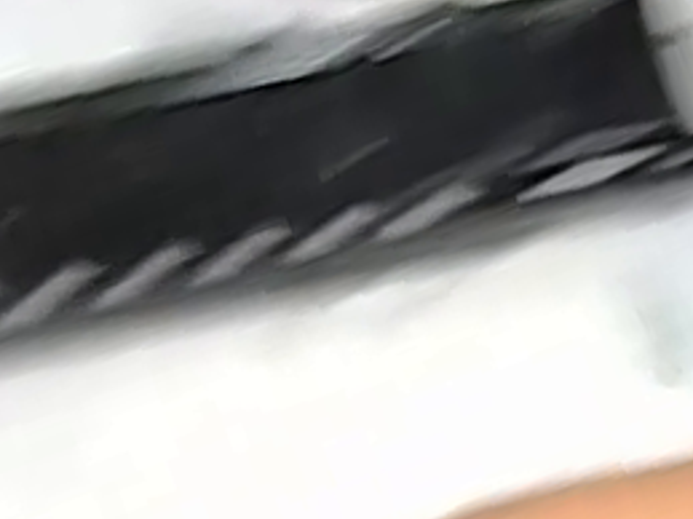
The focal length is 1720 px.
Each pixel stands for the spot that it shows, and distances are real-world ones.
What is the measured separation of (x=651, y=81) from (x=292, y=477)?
124mm

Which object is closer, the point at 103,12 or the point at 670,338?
the point at 670,338

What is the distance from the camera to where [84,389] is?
0.377 m

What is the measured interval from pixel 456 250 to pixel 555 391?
0.131 ft

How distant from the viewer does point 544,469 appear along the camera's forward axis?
1.200 feet

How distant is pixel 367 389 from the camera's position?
0.373 metres

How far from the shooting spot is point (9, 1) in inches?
17.07

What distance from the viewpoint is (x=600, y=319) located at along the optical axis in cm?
37.2

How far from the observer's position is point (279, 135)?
397 millimetres

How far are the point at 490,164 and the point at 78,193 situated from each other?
0.094 m

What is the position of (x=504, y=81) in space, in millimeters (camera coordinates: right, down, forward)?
(36, -41, 396)

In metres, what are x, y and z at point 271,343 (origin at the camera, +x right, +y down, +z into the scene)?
(-0.016, 0.019, 0.382)

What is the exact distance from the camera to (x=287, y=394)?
0.376 metres

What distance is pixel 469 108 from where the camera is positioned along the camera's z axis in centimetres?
39.6

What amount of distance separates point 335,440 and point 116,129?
8.9 centimetres

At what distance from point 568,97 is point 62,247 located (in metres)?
0.120

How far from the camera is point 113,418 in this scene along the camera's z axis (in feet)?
1.224

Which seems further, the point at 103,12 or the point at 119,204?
the point at 103,12

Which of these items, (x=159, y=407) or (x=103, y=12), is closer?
(x=159, y=407)

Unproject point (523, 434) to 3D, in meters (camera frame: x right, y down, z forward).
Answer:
(0.038, 0.037, 0.368)

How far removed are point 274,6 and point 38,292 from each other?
98 mm
